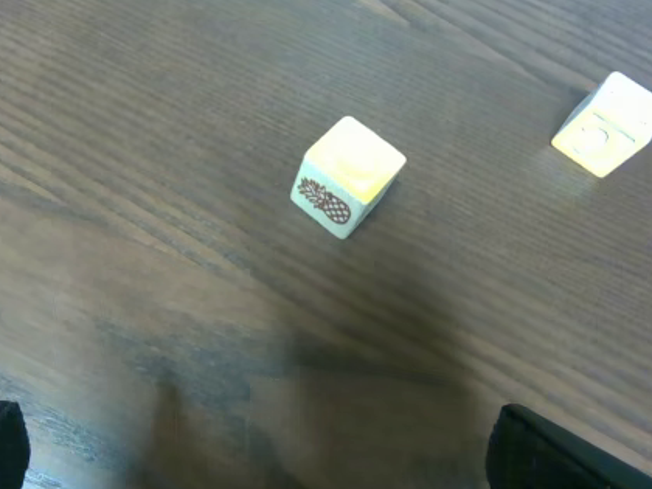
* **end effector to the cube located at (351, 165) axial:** 11 centimetres
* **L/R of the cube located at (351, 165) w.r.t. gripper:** Right
